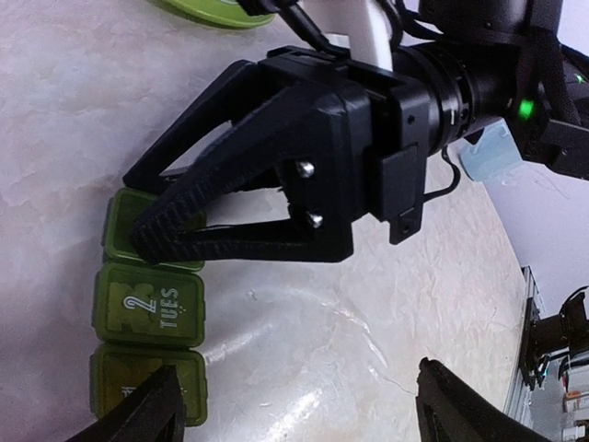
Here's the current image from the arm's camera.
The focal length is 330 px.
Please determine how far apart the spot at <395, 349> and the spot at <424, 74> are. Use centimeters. approx 17.8 centimeters
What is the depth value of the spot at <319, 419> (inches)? It's roughly 6.0 inches from the lens.
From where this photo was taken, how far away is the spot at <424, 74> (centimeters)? Somewhere near 12.2 centimeters.
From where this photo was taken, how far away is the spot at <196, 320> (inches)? Somewhere near 4.4 inches.
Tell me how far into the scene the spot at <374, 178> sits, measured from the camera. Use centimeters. Maybe 10.0 centimeters.
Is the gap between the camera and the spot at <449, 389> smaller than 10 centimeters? Yep.
